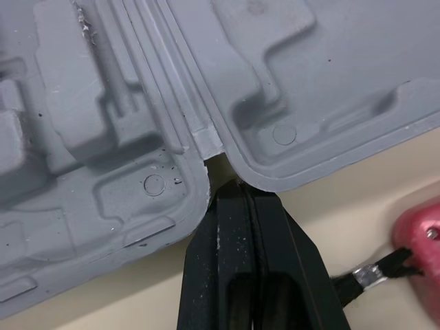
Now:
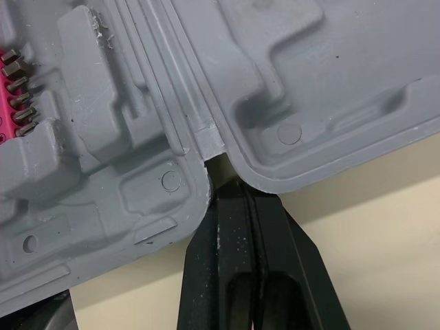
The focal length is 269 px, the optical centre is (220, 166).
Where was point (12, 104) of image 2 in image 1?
out of view
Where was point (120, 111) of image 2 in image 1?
moved
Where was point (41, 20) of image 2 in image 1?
out of view
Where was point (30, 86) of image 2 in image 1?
out of view
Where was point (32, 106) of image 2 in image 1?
out of view
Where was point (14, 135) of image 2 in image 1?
out of view
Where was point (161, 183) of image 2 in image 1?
moved
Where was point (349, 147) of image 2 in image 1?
moved
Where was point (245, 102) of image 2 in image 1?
moved
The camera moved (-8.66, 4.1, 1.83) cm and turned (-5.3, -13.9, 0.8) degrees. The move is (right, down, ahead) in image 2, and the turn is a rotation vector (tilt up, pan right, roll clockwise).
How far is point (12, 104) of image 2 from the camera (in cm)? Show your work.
Match in image 1: out of view, so can't triangulate
Depth ≈ 11.1 cm
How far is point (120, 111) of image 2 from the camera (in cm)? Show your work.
Match in image 1: it moved, so can't triangulate
Depth ≈ 9.7 cm
